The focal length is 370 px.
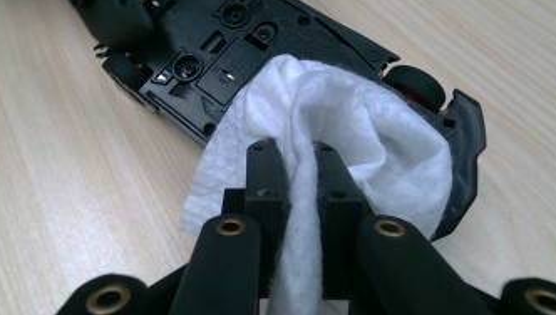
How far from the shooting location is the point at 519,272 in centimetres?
13.2

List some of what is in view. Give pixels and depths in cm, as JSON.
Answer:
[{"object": "white wipe", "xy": [367, 134], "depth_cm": 9.5}]

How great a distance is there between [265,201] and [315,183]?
0.049 ft

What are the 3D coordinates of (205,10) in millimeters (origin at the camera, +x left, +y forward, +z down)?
(29, 139, -58)

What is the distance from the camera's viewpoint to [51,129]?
152mm

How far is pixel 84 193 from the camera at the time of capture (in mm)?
139

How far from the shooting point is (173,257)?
0.129 meters

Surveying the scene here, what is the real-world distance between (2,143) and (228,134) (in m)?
0.117

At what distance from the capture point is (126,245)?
0.130 metres

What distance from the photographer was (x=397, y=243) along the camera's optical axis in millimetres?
65

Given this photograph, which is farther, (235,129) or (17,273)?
(17,273)

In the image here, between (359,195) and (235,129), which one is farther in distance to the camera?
(235,129)

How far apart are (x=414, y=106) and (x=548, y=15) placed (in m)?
0.149

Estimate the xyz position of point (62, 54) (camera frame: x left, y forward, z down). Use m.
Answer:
(0.109, 0.174, -0.052)

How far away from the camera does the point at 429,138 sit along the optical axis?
9.4cm

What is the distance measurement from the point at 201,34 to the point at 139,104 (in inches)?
1.83

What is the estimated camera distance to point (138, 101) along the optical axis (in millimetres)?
160

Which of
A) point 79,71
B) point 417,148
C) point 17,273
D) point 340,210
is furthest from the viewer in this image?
point 79,71
